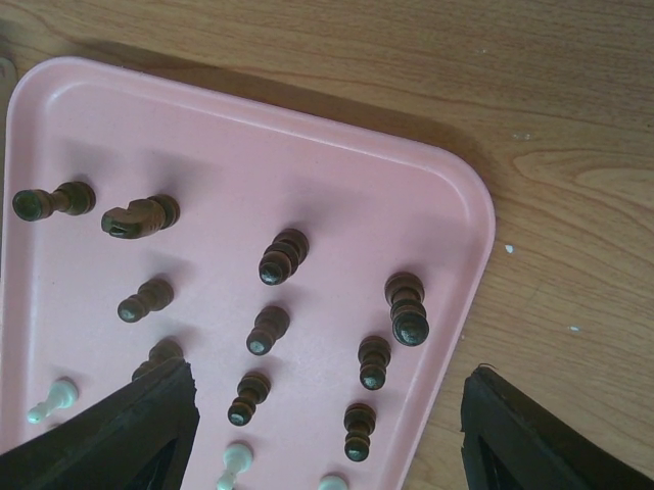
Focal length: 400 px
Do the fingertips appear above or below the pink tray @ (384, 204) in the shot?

below

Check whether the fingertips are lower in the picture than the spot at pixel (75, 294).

yes

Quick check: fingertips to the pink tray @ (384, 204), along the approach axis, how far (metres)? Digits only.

0.10

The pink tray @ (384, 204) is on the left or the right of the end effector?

right

